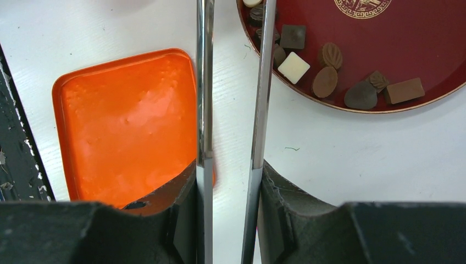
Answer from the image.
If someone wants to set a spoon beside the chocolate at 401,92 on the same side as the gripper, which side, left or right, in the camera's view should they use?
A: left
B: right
A: left

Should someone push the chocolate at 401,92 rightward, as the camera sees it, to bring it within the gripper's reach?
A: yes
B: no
B: no

